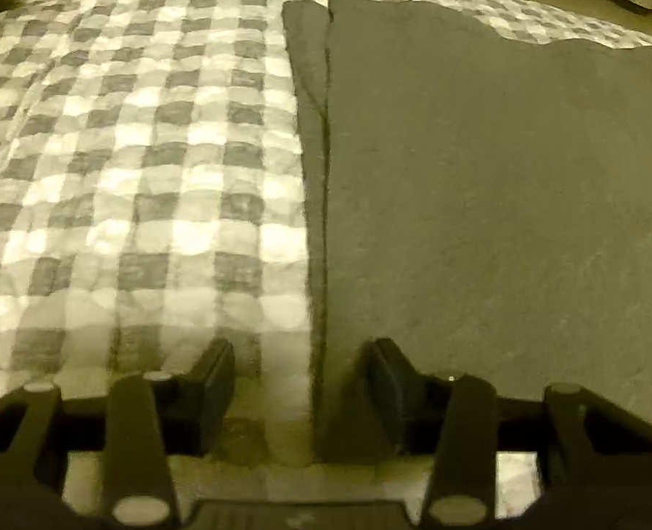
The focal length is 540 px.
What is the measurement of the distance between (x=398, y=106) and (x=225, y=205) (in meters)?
0.104

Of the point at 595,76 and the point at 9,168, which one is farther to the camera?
the point at 595,76

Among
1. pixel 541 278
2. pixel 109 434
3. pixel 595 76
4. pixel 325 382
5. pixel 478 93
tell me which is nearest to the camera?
pixel 109 434

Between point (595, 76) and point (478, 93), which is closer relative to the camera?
point (478, 93)

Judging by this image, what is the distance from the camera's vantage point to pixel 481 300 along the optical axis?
19.7cm

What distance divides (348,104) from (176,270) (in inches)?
4.79

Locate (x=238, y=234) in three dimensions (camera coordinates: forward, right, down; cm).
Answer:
(20.7, -3.3, -1.2)

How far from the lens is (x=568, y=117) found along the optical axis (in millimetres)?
277

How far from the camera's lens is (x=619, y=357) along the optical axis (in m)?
0.188

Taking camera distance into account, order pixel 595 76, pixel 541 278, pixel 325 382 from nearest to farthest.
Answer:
pixel 325 382 < pixel 541 278 < pixel 595 76

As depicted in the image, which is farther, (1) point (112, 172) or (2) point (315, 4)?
(2) point (315, 4)

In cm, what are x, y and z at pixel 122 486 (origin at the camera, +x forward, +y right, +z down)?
(6.5, -2.7, 3.0)

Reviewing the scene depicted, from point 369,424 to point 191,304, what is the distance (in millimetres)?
72

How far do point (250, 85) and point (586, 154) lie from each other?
0.180 m

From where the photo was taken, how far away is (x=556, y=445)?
79 millimetres

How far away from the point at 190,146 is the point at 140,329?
0.312ft

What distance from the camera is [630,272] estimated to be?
213 millimetres

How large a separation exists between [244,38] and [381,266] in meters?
0.178

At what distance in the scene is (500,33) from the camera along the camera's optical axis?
36.9 centimetres

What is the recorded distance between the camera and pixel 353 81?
268 mm

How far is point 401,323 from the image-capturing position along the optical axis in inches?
7.39

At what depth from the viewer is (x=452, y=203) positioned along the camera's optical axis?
224 mm

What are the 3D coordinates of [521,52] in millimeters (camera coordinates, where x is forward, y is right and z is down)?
(325, 132, -138)
